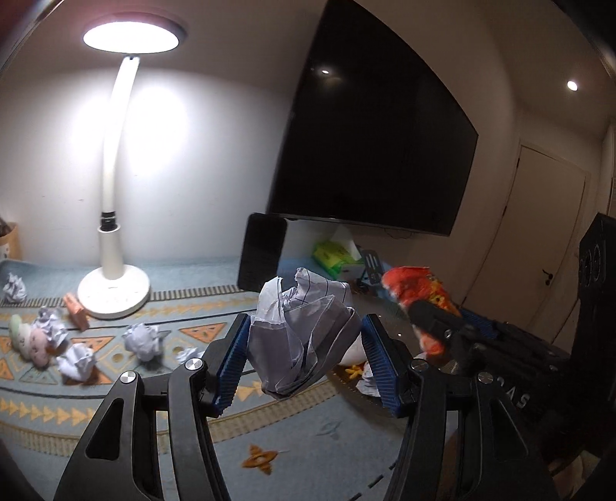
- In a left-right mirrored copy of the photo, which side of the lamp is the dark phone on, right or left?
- left
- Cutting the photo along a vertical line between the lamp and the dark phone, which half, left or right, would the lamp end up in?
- left
